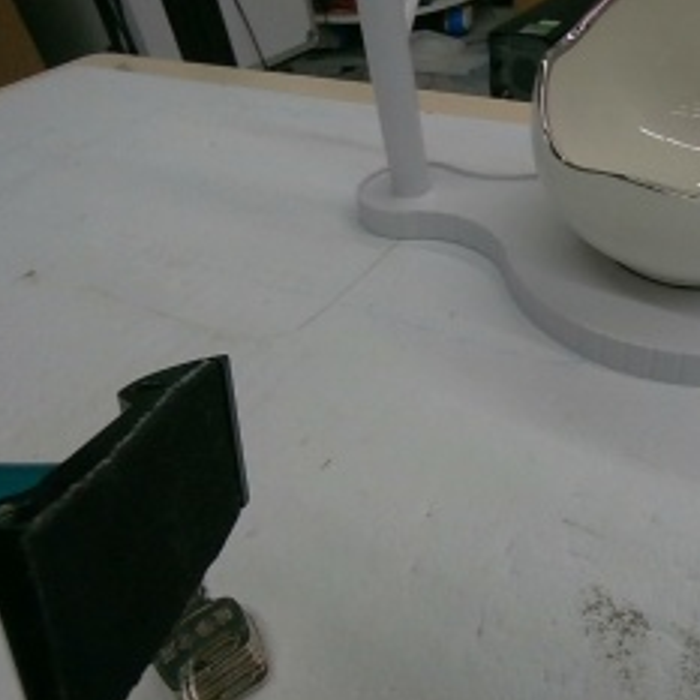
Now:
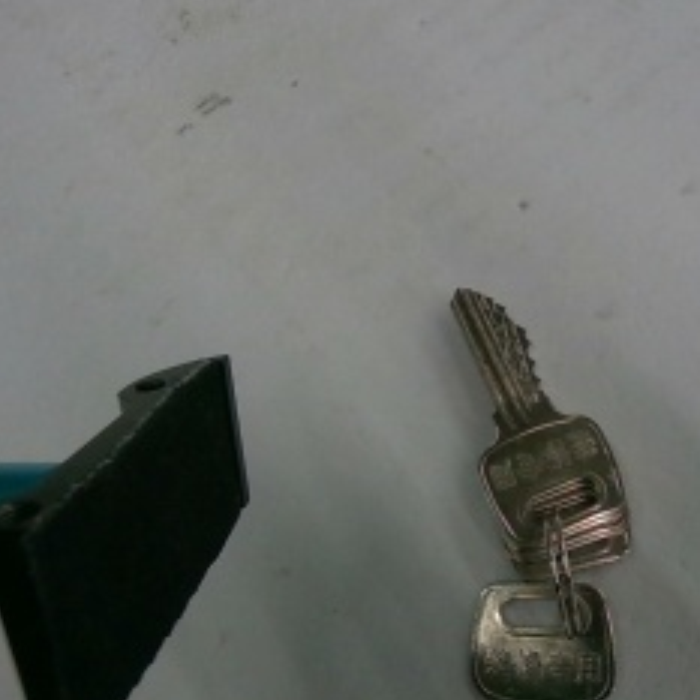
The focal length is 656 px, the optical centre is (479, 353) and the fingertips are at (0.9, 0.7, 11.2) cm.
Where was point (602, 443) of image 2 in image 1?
[238, 611]
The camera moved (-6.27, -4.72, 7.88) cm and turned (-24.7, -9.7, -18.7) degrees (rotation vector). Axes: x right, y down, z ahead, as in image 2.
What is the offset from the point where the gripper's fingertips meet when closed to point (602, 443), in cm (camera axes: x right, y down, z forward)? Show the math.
Match in image 1: (238, 611)
Lens distortion: small
With the camera's turn undone = (238, 611) rotated by (24.7, 9.7, 18.7) degrees = (347, 251)
Disparity in x = 347 − 602 = -255 px
Pixels from centre = 347 − 479 = -132 px
Depth = (focal length × move right − pixels from centre × move ahead) / disparity = (656 × (-6.27) − (-132) × 7.88) / (-255) = (-4113.12 − (-1040.16)) / (-255) = -3072.96 / (-255) = 12.1 cm
Right of the camera = (x − centre x) × depth / focal length = (602 − 479) × 12.1 / 656 = 2.3 cm
Down from the camera = (y − centre y) × depth / focal length = (443 − 353) × 12.1 / 656 = 1.7 cm
Offset = (right, down, depth) − fingertips = (2.3, 1.7, 12.1) − (0.9, 0.7, 11.2) = (1.4, 1.0, 0.9) cm
Is that point where the fingertips would close? maybe
